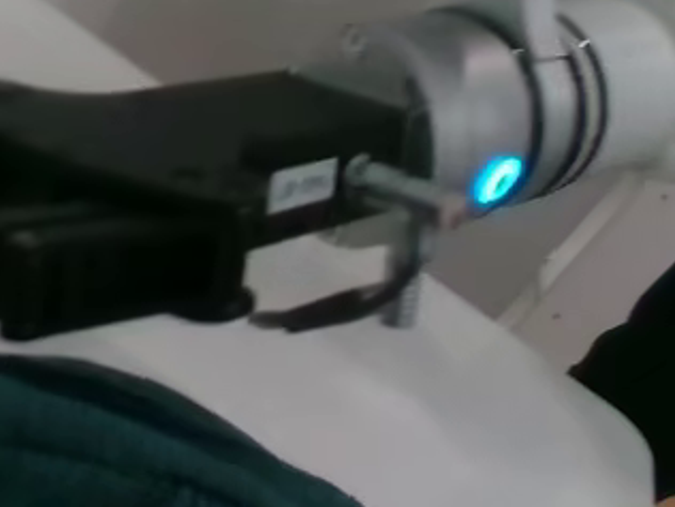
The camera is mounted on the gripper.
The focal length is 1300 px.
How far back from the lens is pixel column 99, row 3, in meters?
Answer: Pixel column 99, row 3 sits about 1.593 meters away.
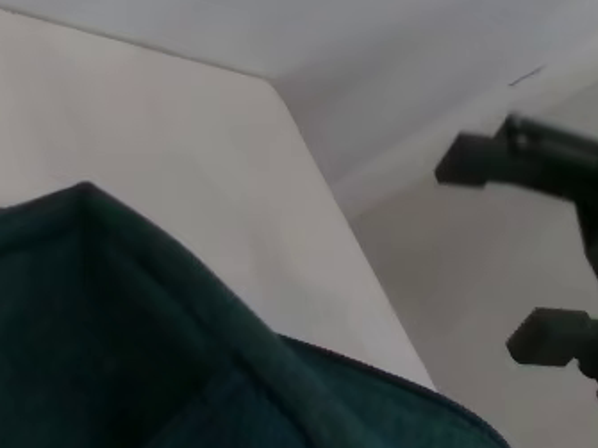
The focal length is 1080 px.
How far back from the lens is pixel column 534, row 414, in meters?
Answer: Pixel column 534, row 414 sits about 1.788 meters away.
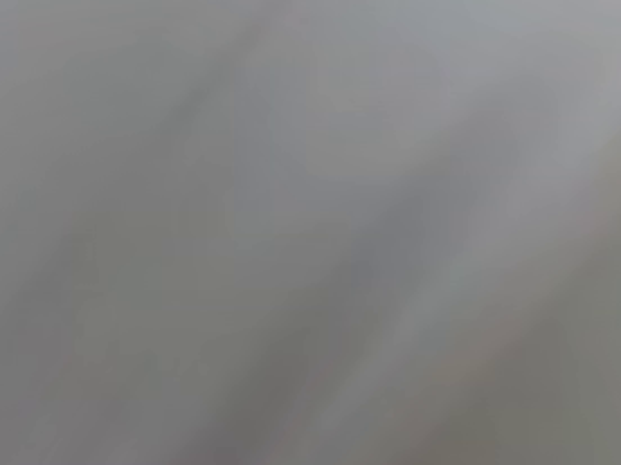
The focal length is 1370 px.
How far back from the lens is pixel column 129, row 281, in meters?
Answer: Pixel column 129, row 281 sits about 0.678 meters away.
